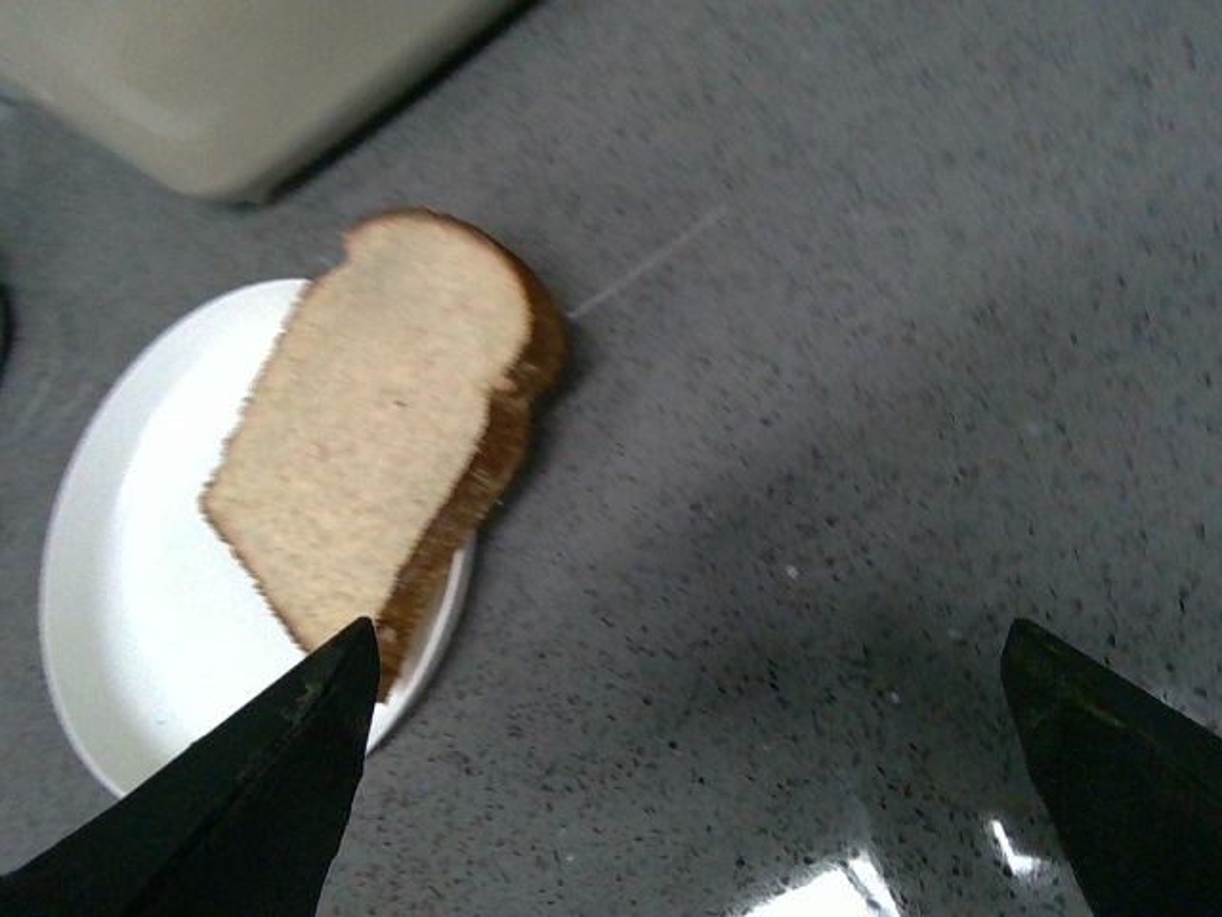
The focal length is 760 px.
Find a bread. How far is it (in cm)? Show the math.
Pixel: (375, 447)
Edge pixels: (276, 612), (490, 240)
Size in pixels = √((490 − 276)² + (612 − 240)²) = 429 px
True size ≈ 13.4 cm
Distance = focal length × true size ÷ size in pixels = 760 × 13.4 ÷ 429 = 23.7 cm
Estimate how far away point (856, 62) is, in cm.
23.6
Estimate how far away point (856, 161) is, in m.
0.23
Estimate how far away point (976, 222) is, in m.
0.21
